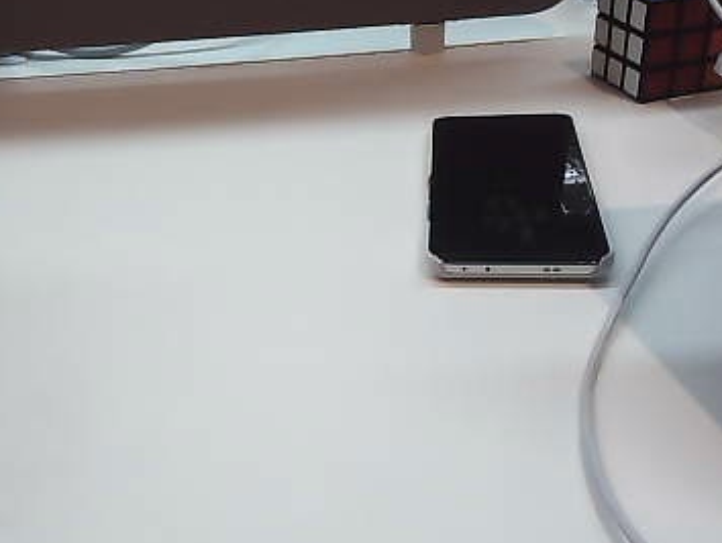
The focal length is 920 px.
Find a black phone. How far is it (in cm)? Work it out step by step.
Pixel: (517, 194)
Edges: (427, 196), (596, 196)
Apparent size = 596 - 427 = 169 px
Physical size ≈ 7.8 cm
Depth = focal length × physical size / apparent size = 920 × 7.8 / 169 = 42.5 cm
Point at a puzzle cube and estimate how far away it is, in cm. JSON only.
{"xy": [659, 31], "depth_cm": 52.1}
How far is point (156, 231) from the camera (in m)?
0.465
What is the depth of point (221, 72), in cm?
65.9
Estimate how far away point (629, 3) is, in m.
0.532
